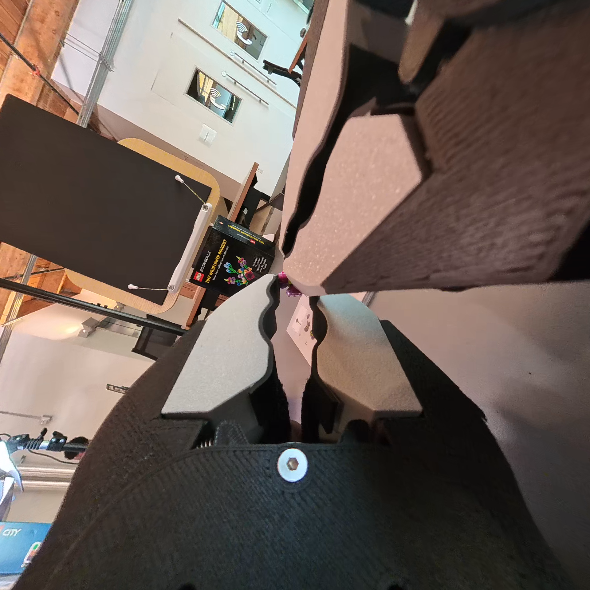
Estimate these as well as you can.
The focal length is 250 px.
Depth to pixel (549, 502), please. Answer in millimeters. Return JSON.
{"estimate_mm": 83}

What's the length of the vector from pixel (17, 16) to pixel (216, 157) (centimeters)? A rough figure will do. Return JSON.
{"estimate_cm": 242}

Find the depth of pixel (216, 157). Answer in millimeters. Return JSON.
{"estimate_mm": 4291}

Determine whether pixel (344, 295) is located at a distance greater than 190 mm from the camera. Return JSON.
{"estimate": false}

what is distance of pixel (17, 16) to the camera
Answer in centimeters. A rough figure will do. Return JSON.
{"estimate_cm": 276}

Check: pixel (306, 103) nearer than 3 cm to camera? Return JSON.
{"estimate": false}

